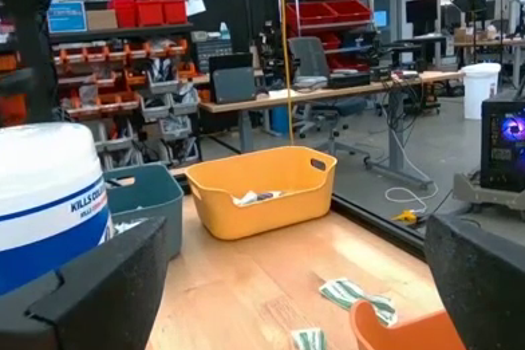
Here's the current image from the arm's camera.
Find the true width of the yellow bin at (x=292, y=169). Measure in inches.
About 7.6 in.

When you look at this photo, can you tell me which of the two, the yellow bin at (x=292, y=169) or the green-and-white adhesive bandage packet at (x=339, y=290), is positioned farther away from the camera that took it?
the yellow bin

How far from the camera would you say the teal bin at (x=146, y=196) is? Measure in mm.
Approximately 680 mm.

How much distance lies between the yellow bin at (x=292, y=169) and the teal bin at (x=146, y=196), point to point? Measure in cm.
~23.6 cm

